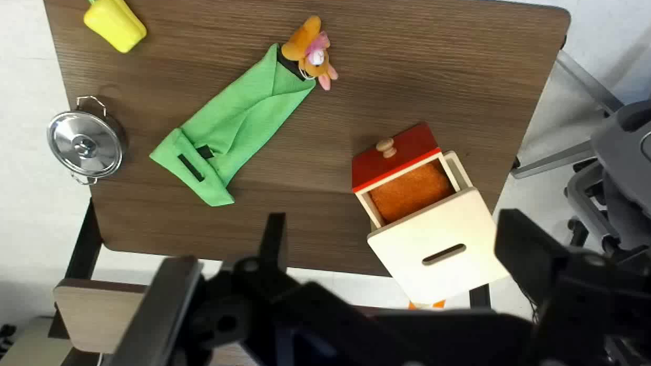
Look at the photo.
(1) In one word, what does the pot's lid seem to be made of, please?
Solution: Metal
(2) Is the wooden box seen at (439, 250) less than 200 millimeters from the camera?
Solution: No
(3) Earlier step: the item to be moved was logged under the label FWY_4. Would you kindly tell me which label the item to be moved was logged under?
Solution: FWY_4
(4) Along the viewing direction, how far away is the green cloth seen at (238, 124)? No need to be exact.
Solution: 517 millimeters
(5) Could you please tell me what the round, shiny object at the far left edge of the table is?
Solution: A small lidded pot
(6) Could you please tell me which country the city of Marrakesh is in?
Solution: Marrakesh is in Morocco.
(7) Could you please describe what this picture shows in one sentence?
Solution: A dark brown table seen from above holds a small metal pot, a yellow object, a green cloth with an orange plush toy, and a wooden box with an open drawer, with dark robot parts in the foreground.
